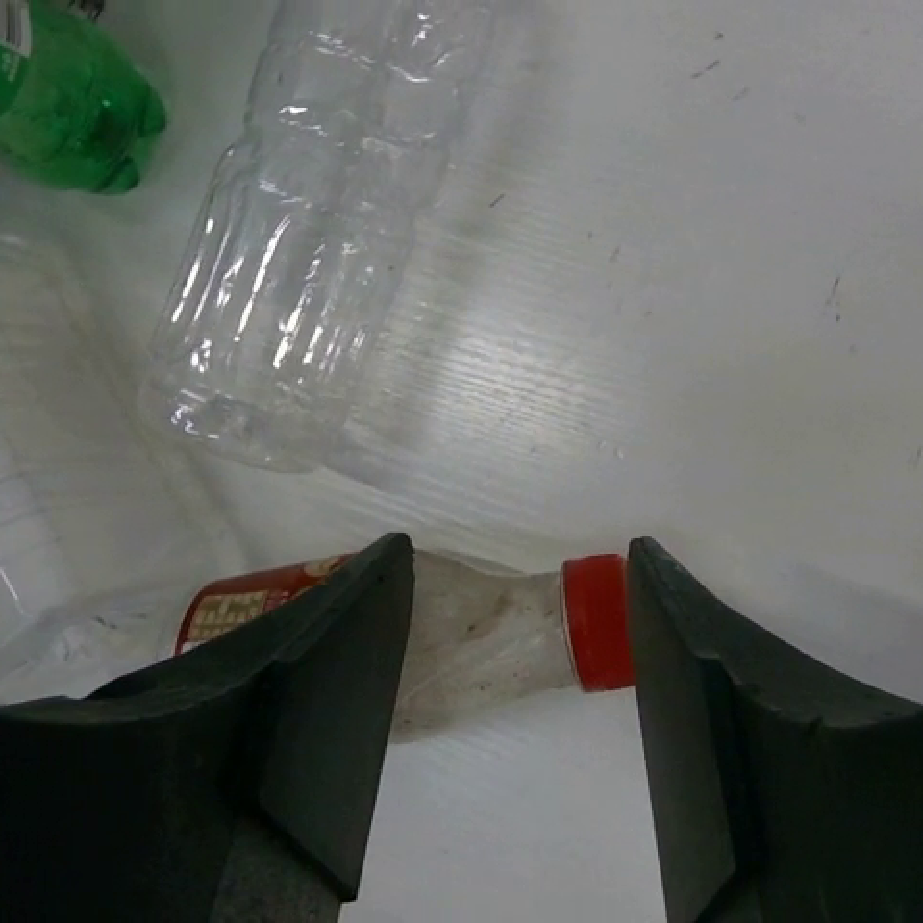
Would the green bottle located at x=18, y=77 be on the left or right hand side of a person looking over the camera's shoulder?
left
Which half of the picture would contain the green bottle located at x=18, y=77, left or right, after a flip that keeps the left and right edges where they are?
left
